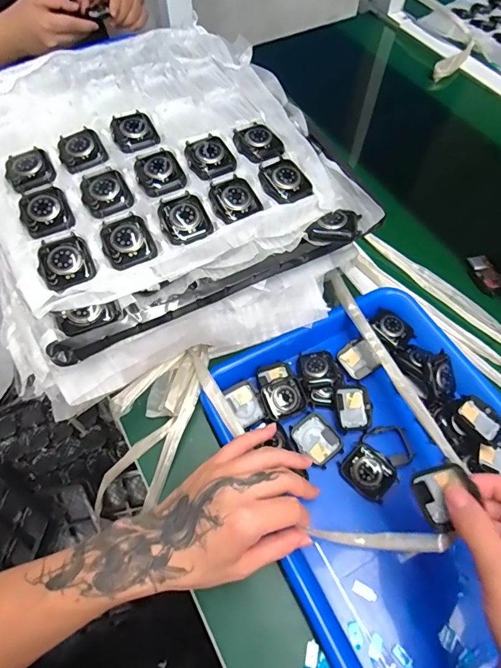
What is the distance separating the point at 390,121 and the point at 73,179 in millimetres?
1817

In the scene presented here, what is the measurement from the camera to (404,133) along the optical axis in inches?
71.82

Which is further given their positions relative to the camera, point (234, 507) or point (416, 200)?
point (416, 200)

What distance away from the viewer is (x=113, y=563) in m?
0.290

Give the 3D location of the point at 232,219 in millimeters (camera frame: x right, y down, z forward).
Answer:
(-15, -95, 340)

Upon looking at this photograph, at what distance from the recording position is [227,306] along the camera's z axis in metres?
0.359

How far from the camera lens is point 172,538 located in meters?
0.290

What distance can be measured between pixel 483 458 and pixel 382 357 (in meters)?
0.122

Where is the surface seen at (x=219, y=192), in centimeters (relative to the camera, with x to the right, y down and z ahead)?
(-2.6, -12.0, 35.0)

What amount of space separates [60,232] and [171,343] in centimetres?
12.5

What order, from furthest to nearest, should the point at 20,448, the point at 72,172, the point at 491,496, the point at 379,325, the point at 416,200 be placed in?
the point at 416,200
the point at 20,448
the point at 379,325
the point at 72,172
the point at 491,496

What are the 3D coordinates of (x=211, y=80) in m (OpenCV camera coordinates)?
(-0.040, -0.260, 0.421)

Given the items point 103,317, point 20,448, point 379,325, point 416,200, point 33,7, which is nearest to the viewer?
point 103,317

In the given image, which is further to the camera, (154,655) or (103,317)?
(154,655)

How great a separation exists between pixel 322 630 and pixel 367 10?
39.44 inches

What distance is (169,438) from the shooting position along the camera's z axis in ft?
1.257

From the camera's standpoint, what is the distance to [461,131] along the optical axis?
1697mm

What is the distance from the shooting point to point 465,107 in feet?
2.351

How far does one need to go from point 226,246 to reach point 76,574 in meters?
0.266

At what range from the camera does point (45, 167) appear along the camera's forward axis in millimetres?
352

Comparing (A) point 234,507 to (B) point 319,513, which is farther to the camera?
(B) point 319,513

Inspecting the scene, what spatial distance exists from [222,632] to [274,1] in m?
1.541

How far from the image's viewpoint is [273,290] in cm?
36.5
